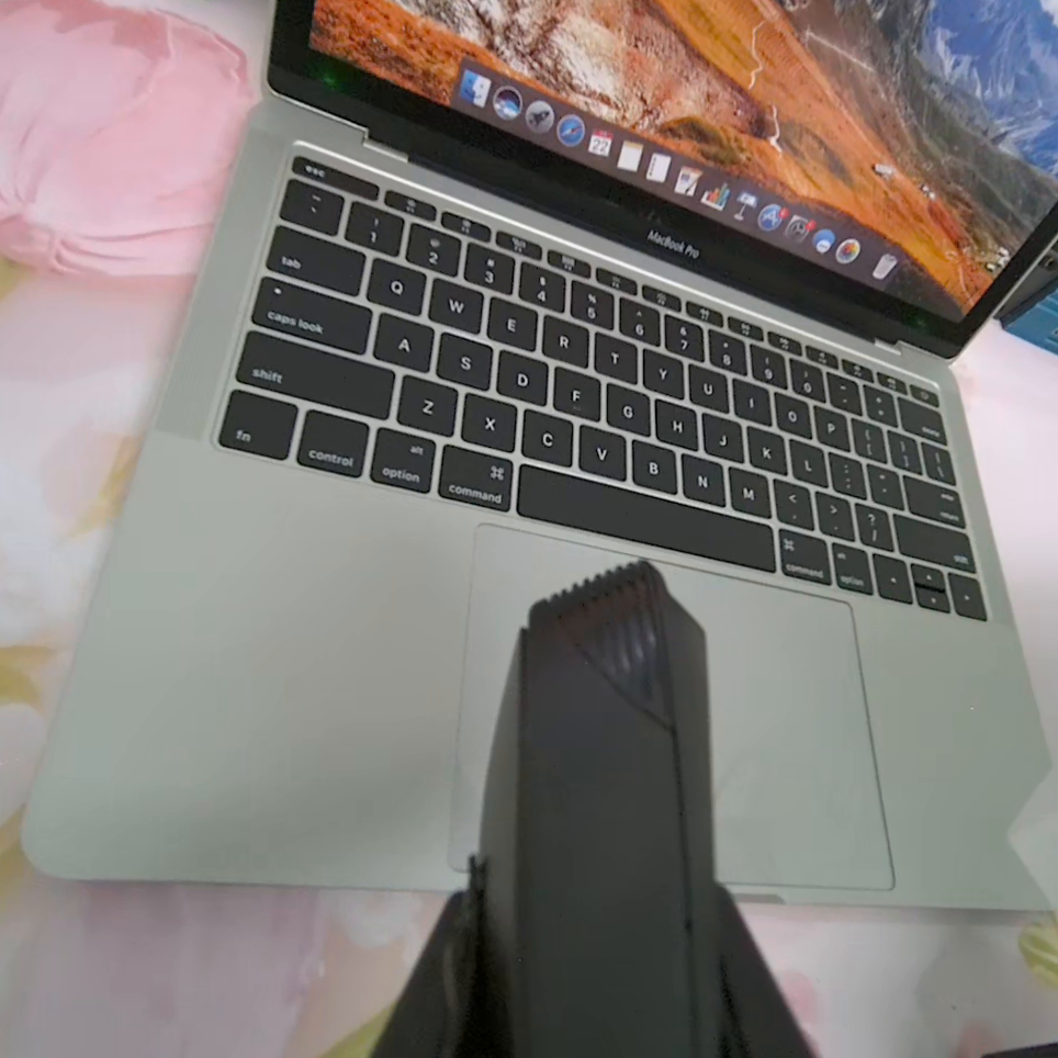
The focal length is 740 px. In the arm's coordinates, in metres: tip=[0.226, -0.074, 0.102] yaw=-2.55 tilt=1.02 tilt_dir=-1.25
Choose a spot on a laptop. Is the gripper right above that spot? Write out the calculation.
Laptop: at (279, 690)
Where the gripper would land: (425, 930)
Gap right in the image ≈ -0.041 m
Gap up in the image ≈ 0.046 m
Image right, in the arm's axes = (cos(yaw), sin(yaw)) = (cos(-2.55), sin(-2.55)) = (-0.830, -0.558)
Image up, in the arm's axes = (-sin(yaw), cos(yaw)) = (0.558, -0.830)
Move = gap right × image right + gap up × image up = -0.041 × (-0.830, -0.558) + 0.046 × (0.558, -0.830) = (0.060, -0.015) m
New position = tip + move = (0.226, -0.074) + (0.060, -0.015) = (0.286, -0.089) m
Length of the move = √(0.060² + (-0.015)²) = 0.062 m
Lined up (within 0.02 m)? 0.062 ≥ 0.02, so no
